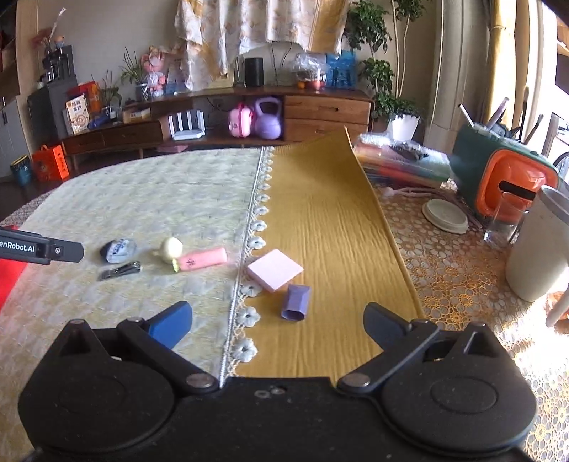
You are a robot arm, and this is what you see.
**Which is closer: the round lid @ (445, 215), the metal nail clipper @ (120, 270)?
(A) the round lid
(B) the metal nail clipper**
(B)

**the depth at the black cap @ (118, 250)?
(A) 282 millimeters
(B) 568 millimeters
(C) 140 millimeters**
(A)

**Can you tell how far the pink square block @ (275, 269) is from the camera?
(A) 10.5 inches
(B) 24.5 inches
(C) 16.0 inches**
(A)

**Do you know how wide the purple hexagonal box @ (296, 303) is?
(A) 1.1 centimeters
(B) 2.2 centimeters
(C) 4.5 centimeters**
(B)

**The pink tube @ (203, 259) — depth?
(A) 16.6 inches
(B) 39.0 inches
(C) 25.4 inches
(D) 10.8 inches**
(D)

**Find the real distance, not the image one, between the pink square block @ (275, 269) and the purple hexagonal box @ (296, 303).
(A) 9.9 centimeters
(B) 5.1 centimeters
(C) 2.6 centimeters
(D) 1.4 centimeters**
(B)

